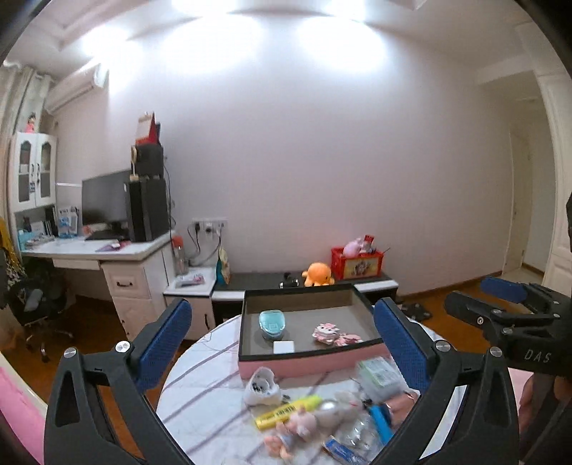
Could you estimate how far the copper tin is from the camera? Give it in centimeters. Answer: This image doesn't seem to have a copper tin in it.
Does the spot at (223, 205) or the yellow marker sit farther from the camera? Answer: the spot at (223, 205)
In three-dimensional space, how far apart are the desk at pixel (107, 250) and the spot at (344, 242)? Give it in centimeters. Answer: 156.3 cm
